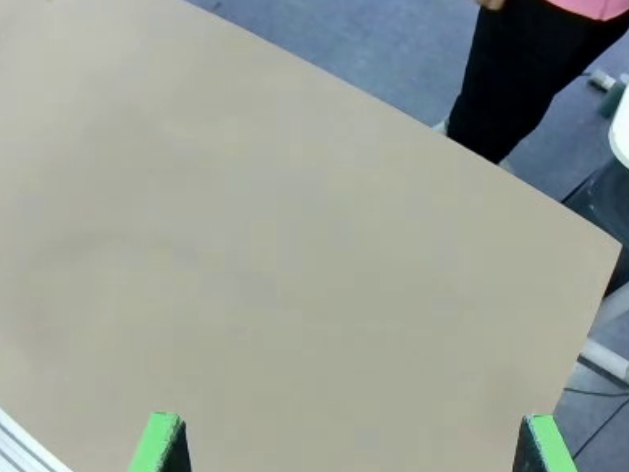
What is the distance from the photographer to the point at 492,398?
61.7 cm

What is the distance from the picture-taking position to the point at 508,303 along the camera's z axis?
2.177ft

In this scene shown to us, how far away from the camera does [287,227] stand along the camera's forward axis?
69.3cm

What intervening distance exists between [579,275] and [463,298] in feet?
0.53

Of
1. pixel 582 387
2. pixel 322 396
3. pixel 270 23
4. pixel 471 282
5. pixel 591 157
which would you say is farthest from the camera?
pixel 270 23

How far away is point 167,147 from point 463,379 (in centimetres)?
46.0

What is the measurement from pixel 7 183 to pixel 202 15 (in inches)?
14.69

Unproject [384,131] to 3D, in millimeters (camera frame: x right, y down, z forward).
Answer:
(90, -136, 753)

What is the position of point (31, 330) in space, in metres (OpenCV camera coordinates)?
(-0.335, 0.108, 0.630)

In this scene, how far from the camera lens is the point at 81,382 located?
1.999 ft

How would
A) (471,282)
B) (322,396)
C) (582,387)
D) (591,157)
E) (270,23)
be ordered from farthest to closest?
(270,23), (591,157), (582,387), (471,282), (322,396)

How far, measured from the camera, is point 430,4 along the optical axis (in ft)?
6.77

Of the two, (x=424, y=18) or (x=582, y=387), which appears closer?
(x=582, y=387)

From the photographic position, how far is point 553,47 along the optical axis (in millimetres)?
953

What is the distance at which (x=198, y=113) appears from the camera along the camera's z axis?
755 millimetres

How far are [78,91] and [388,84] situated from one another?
4.251 feet

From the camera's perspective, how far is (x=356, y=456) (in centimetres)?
58.9

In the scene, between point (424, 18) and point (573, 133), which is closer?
point (573, 133)

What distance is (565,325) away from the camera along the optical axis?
655 mm

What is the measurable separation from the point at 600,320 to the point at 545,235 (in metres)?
0.73

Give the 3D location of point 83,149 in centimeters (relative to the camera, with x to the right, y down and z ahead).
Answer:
(-30.6, -11.5, 72.9)

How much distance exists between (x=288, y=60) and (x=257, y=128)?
0.402 ft

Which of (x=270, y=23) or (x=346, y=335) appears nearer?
(x=346, y=335)
